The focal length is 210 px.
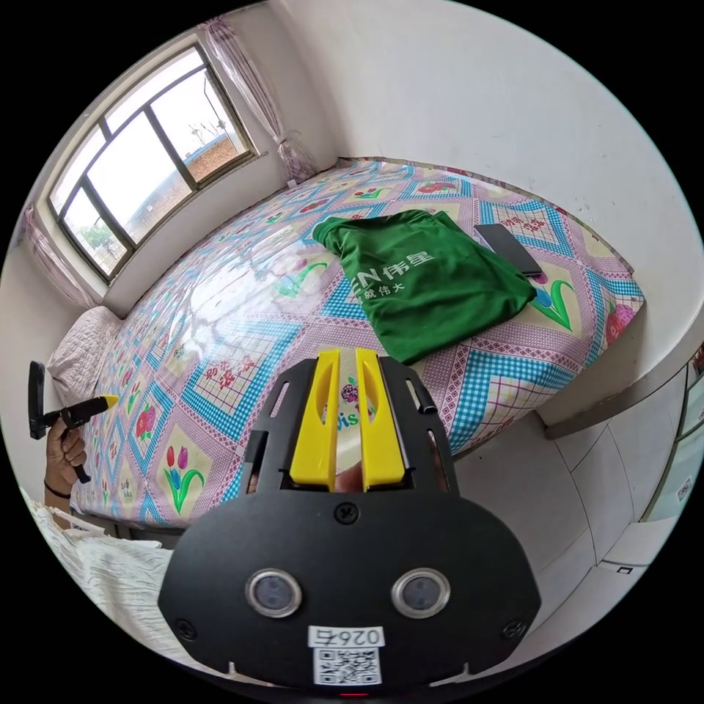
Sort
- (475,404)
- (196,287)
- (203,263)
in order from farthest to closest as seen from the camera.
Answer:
1. (203,263)
2. (196,287)
3. (475,404)

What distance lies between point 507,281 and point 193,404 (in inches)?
28.02

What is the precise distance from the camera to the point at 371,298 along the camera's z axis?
0.360m

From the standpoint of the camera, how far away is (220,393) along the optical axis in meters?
0.388

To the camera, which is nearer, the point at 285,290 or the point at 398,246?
the point at 398,246

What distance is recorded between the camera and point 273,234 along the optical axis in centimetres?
78.2

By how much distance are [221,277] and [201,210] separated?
1440 millimetres

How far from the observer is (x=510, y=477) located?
0.734 m

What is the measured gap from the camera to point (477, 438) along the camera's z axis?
0.265 metres

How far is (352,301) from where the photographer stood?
1.331 ft

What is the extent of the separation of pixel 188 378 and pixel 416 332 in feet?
1.887

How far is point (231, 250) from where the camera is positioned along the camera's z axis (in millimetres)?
886

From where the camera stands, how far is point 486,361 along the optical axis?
0.932 feet

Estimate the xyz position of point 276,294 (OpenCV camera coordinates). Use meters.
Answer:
(-0.205, -0.162, 0.504)

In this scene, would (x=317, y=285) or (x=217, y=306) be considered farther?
(x=217, y=306)

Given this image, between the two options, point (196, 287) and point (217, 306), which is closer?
point (217, 306)

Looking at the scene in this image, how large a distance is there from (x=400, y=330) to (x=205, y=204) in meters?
2.181

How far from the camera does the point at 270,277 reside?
1.848 feet

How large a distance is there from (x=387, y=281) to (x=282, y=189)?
1918mm

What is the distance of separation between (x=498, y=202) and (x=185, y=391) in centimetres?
108.3

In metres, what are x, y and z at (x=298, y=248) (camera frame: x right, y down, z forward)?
(-0.180, -0.346, 0.601)

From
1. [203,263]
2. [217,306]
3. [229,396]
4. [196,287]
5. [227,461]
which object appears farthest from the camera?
[203,263]

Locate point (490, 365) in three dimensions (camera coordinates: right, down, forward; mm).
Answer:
(210, 14, 279)
